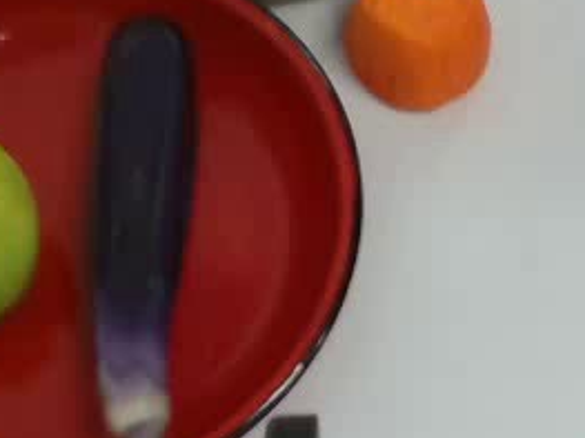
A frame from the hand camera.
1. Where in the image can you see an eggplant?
<141, 232>
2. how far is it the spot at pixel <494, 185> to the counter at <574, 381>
9.2 cm.
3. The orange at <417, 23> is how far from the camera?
54.7 cm.
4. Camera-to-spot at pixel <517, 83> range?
58.9 cm.
